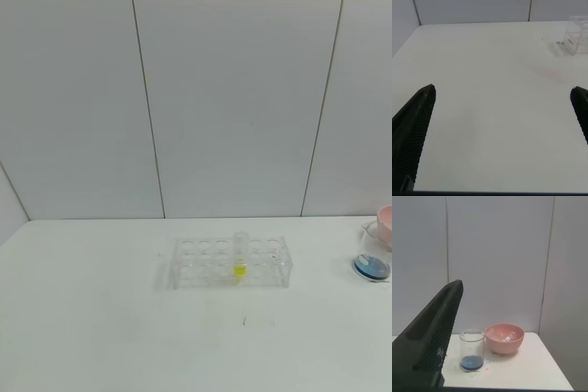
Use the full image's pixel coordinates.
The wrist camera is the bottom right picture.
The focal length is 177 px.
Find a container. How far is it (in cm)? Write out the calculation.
Location: (471, 351)
Edges: (472, 329), (472, 370)
Apparent size = 370 - 329 = 41 px
Physical size: about 12.8 cm
Depth = focal length * physical size / apparent size = 177 * 12.8 / 41 = 55.3 cm
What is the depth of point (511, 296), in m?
0.765
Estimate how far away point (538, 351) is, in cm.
68.3
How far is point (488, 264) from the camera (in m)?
0.708
